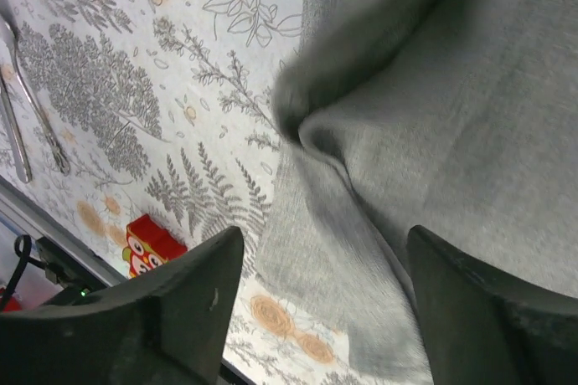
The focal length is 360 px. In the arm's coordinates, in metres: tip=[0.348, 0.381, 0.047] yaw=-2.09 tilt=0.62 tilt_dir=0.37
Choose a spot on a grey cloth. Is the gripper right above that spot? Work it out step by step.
Grey cloth: pixel (487, 133)
Where the gripper would land: (363, 192)
Gap right in the picture ≈ 0.051 m
Gap up in the picture ≈ 0.038 m
Picture right, in the arm's axes = (cos(yaw), sin(yaw)) = (cos(-2.09), sin(-2.09)) = (-0.496, -0.868)
Picture up, in the arm's axes = (-sin(yaw), cos(yaw)) = (0.868, -0.496)
Move = gap right × picture right + gap up × picture up = 0.051 × (-0.496, -0.868) + 0.038 × (0.868, -0.496) = (0.008, -0.063) m
Goal = tip + move = (0.348, 0.381) + (0.008, -0.063) = (0.356, 0.318) m
Length of the move = √(0.008² + (-0.063)²) = 0.064 m
Lined up (within 0.02 m)? 0.064 ≥ 0.02, so no
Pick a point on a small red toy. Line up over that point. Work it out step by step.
Small red toy: pixel (152, 248)
Where the gripper would land: (363, 192)
Gap right in the picture ≈ -0.168 m
Gap up in the picture ≈ -0.088 m
Picture right, in the arm's axes = (cos(yaw), sin(yaw)) = (cos(-2.09), sin(-2.09)) = (-0.496, -0.868)
Picture up, in the arm's axes = (-sin(yaw), cos(yaw)) = (0.868, -0.496)
Move = gap right × picture right + gap up × picture up = -0.168 × (-0.496, -0.868) + (-0.088) × (0.868, -0.496) = (0.007, 0.189) m
Goal = tip + move = (0.348, 0.381) + (0.007, 0.189) = (0.355, 0.570) m
Length of the move = √(0.007² + 0.189²) = 0.189 m
Already lined up (within 0.02 m)? 0.189 ≥ 0.02, so no
